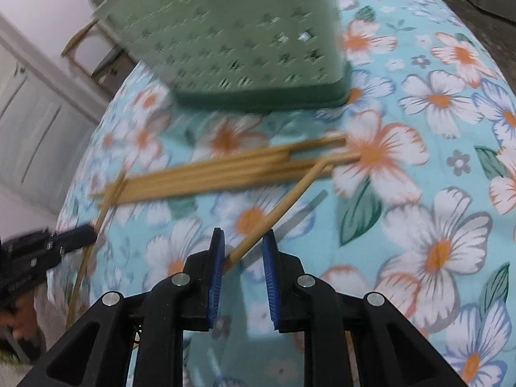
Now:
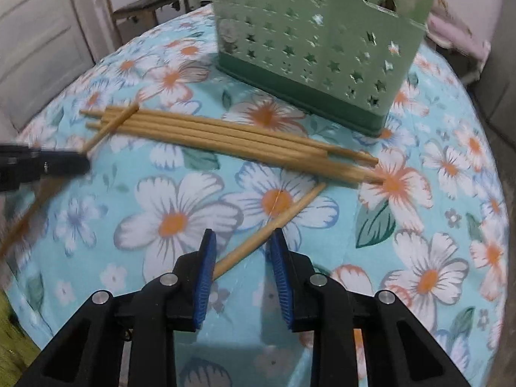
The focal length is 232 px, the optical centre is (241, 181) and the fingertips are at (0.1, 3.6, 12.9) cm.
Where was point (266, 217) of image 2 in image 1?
[243, 236]
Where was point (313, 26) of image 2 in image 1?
[215, 37]
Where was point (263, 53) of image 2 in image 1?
[198, 80]
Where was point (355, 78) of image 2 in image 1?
[284, 61]
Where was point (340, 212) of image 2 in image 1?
[317, 212]
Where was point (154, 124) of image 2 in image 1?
[141, 188]
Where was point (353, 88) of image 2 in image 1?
[291, 71]
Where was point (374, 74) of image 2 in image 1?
[299, 47]
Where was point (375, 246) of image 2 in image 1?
[362, 237]
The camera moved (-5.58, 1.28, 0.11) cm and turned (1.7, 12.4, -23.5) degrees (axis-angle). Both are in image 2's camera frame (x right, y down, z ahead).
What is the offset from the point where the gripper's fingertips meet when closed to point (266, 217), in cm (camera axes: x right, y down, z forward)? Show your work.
In image 1: (243, 236)
Lens distortion: small
With the camera's turn undone = (243, 236) rotated by (-1.7, -12.4, 23.5) degrees = (169, 231)
Disparity in x = 169 - 266 = -97 px
Pixels from centre = 169 - 241 = -72 px
Depth = (focal length * move right - pixels from centre * move ahead) / disparity = (232 * (-5.58) - (-72) * 0.11) / (-97) = (-1294.56 - (-7.92)) / (-97) = -1286.64 / (-97) = 13.3 cm
Right of the camera = (x - centre x) * depth / focal length = (266 - 241) * 13.3 / 232 = 1.4 cm
Down from the camera = (y - centre y) * depth / focal length = (217 - 181) * 13.3 / 232 = 2.1 cm
From the fingertips = (right, down, depth) - fingertips = (1.4, 2.1, 13.3) - (0.1, 3.6, 12.9) = (1.3, -1.5, 0.4) cm
Would the fingertips close on that exact spot? maybe
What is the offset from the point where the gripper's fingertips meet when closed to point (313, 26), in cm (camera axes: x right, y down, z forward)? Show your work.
In image 1: (215, 37)
Lens distortion: too large to triangulate
Depth: about 12.9 cm
Right of the camera: about 5.0 cm
Down from the camera: about -10.8 cm
From the fingertips = (right, down, depth) - fingertips = (5.0, -10.8, 12.9) - (0.1, 3.6, 12.9) = (4.9, -14.4, 0.0) cm
Would the fingertips close on that exact spot? no
